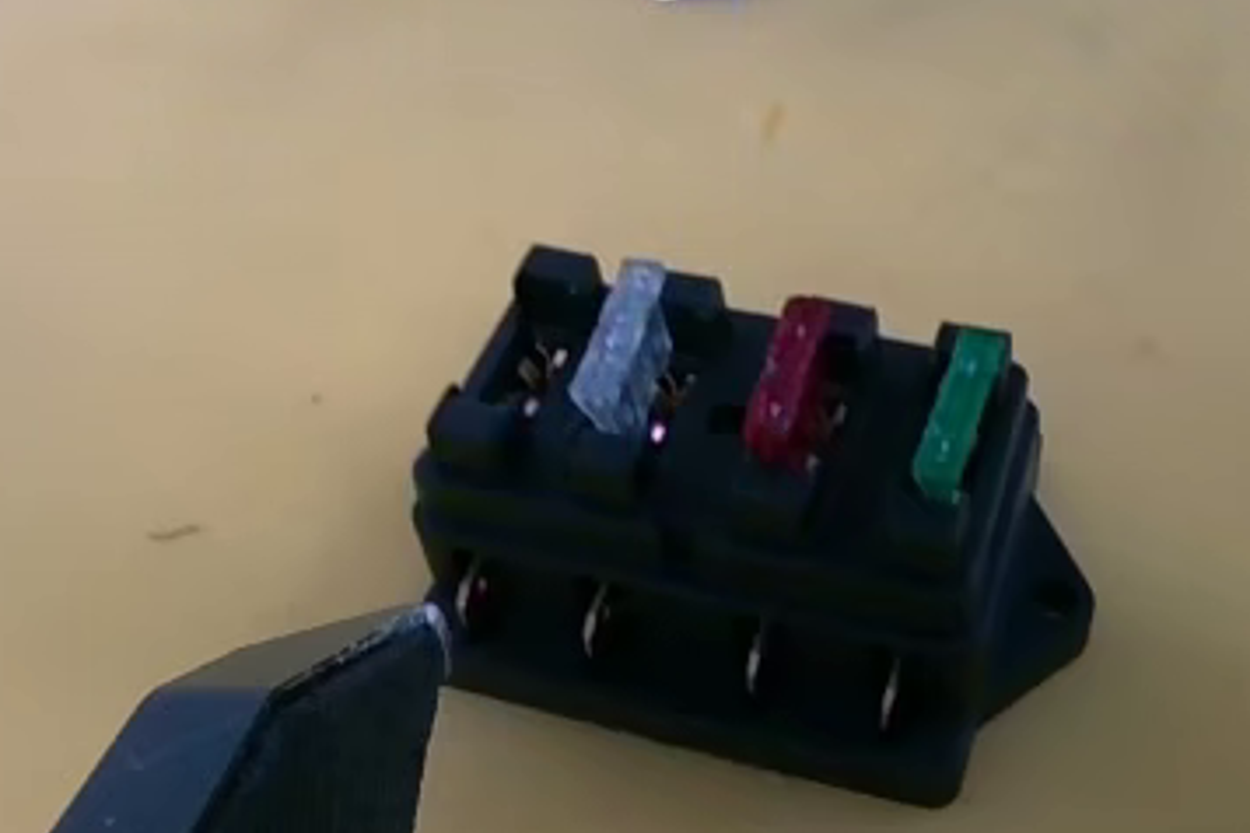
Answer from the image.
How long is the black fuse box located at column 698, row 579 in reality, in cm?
7.4
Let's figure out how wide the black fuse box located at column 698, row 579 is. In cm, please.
4.7
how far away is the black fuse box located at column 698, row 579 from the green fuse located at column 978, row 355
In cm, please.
3.6
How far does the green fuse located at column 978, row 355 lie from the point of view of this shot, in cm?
13.5
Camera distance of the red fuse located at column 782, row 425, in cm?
13.1
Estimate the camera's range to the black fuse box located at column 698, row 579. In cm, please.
13.8
